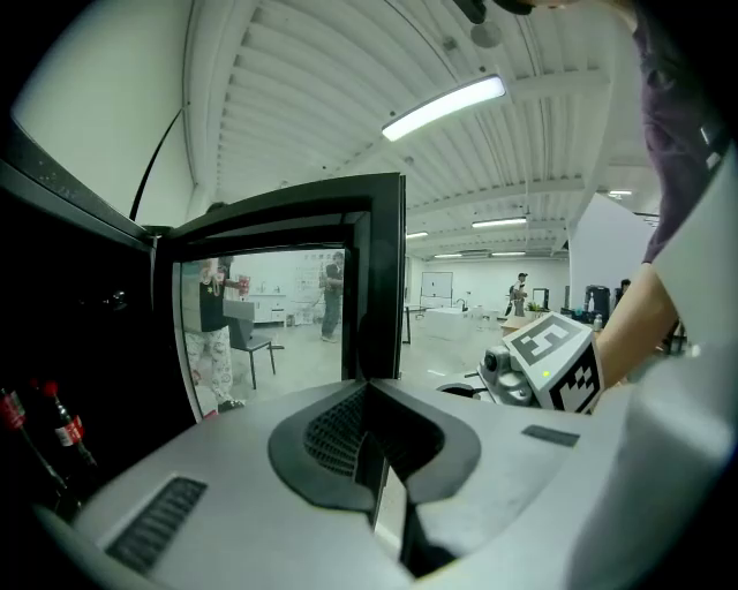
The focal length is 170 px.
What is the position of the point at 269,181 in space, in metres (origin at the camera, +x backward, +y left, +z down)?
(-2.755, 1.919, -2.205)

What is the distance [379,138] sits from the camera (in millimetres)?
1887

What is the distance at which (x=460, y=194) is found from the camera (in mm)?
3104

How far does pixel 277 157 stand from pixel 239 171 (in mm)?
872

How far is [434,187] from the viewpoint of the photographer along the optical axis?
299.0 centimetres

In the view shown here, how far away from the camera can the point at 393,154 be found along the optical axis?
86.80 inches

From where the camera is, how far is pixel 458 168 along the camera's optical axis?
234.2 cm

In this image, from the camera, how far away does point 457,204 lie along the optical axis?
10.633 ft

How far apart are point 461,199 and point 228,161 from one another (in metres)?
4.426

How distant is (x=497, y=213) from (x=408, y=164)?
2.873 meters

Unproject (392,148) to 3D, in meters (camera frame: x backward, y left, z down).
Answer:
(-1.881, -0.317, -1.939)

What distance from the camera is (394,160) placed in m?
2.345

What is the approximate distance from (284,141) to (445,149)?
229.2cm

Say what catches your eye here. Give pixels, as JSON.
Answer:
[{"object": "fridge door", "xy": [388, 277]}]

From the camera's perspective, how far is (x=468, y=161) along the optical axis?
2.121 m
